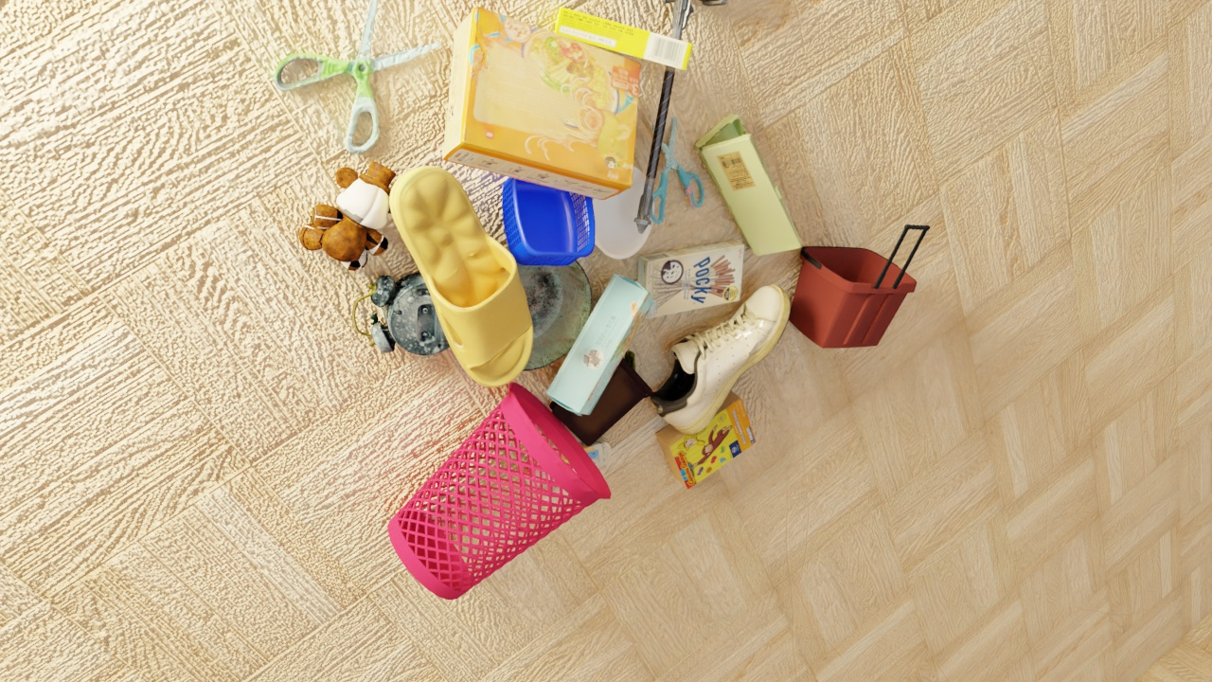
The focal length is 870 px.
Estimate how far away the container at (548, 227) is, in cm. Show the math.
Opposite edges: (502, 220), (595, 220)
True size parallel to the image plane ~ 10.4 cm
Size in pixels = 595 - 502 = 93 px
Distance = focal length * true size / size in pixels = 870 * 10.4 / 93 = 97.3 cm
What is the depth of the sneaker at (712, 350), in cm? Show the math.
Opposite edges: (778, 285), (664, 421)
True size parallel to the image plane ~ 23.9 cm
Size in pixels = sqrt((778 - 664)**2 + (421 - 285)**2) = 177 px
Distance = focal length * true size / size in pixels = 870 * 23.9 / 177 = 117.5 cm
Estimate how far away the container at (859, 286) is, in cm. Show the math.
Opposite edges: (795, 286), (916, 286)
True size parallel to the image plane ~ 16.8 cm
Size in pixels = 916 - 795 = 121 px
Distance = focal length * true size / size in pixels = 870 * 16.8 / 121 = 120.8 cm
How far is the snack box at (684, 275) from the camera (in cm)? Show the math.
Opposite edges: (637, 281), (744, 261)
True size parallel to the image plane ~ 14.3 cm
Size in pixels = sqrt((744 - 637)**2 + (281 - 261)**2) = 109 px
Distance = focal length * true size / size in pixels = 870 * 14.3 / 109 = 114.1 cm
